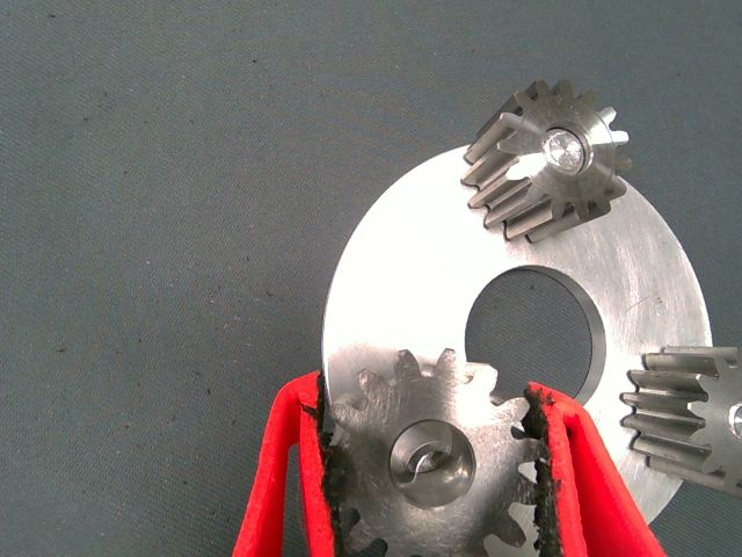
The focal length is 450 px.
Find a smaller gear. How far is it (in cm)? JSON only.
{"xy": [686, 400], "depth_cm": 12.9}
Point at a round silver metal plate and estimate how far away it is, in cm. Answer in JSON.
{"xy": [421, 258], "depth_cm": 14.4}
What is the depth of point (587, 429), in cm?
7.8
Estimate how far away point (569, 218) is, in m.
0.129
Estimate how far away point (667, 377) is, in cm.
14.0
